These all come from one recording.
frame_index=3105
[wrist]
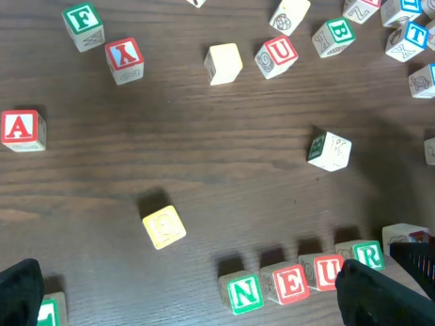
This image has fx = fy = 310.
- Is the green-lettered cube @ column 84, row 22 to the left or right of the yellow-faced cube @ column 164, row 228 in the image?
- left
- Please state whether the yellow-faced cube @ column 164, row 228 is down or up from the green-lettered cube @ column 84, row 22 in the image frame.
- down
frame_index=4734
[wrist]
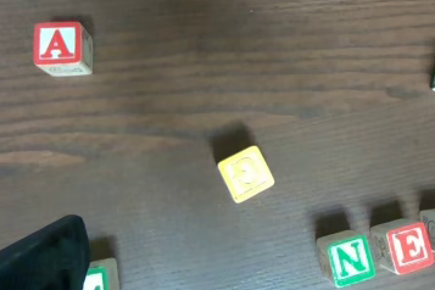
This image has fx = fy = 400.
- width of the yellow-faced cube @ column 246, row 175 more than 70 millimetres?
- nope
